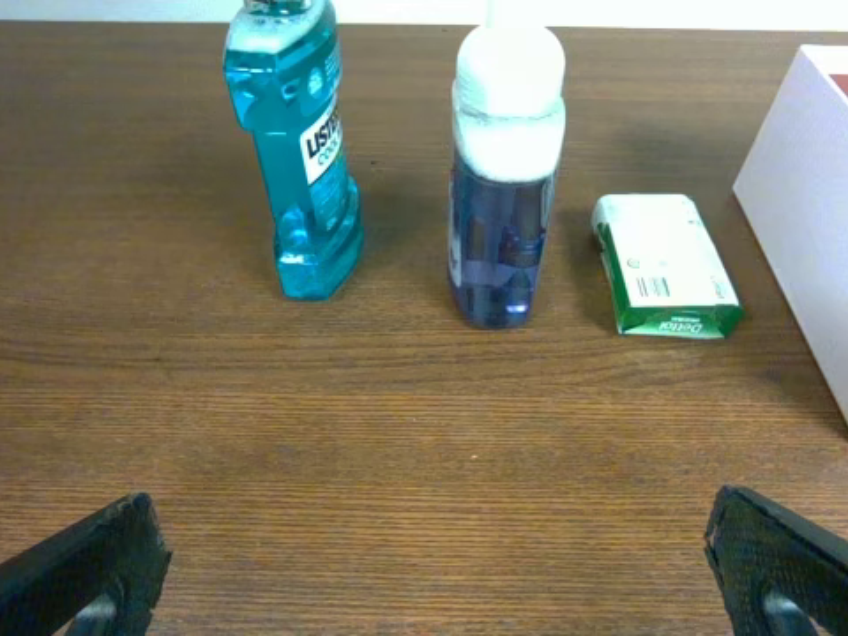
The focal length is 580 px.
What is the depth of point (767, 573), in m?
0.080
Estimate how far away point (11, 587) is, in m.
0.064
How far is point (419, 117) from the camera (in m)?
0.428
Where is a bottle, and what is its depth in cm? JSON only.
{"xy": [509, 113], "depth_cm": 21.5}
